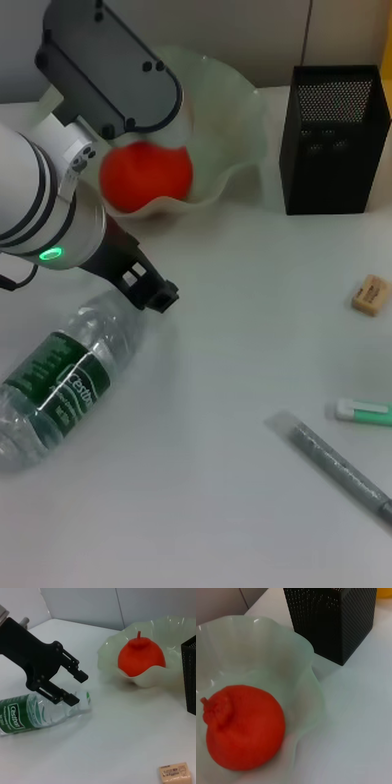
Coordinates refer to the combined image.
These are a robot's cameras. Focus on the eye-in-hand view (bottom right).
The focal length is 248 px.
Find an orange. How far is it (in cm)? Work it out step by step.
Pixel: (243, 729)
Edges: (239, 685), (250, 769)
Span in the image = √((250 - 239)² + (769 - 685)²) = 85 px
Real span ≈ 8.2 cm
Depth = focal length × real span / span in the image = 248 × 8.2 / 85 = 23.9 cm
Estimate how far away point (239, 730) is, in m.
0.219
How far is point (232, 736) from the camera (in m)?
0.215
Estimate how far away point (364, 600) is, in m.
0.256
